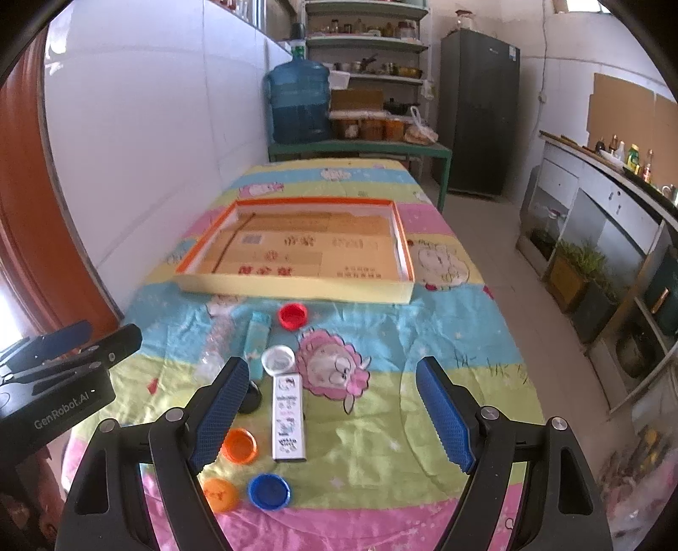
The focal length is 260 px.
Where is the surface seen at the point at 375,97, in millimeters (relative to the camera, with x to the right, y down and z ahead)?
(190, -894, 962)

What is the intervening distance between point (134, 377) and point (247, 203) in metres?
0.365

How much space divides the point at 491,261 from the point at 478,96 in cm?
133.4

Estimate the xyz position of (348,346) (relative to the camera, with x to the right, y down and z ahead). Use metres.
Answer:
(0.014, 0.055, 0.253)

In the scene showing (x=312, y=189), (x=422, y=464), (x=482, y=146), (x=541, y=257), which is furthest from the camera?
(x=482, y=146)

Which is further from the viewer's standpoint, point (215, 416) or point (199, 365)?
point (199, 365)

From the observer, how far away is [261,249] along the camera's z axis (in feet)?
1.221

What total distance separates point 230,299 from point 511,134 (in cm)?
237.7

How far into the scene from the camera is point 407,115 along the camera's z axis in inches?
70.82

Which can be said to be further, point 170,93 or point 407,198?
point 407,198

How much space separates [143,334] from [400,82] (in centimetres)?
234.6

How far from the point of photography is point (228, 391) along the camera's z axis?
92 mm

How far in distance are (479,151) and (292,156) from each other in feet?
5.130

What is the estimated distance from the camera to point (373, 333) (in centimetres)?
26.4

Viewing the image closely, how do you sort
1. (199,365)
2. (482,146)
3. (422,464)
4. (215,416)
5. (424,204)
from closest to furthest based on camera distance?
(215,416), (422,464), (199,365), (424,204), (482,146)

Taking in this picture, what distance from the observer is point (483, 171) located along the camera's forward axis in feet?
5.814

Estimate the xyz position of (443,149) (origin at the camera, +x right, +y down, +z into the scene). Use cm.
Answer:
(48.2, -61.9, 96.3)

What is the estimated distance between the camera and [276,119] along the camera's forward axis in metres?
0.957

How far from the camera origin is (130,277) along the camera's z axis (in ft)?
1.012

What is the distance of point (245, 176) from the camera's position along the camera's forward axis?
0.702 meters

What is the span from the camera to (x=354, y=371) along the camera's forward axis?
0.232m

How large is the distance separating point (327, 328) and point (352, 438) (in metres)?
0.118

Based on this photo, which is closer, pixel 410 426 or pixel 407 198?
pixel 410 426
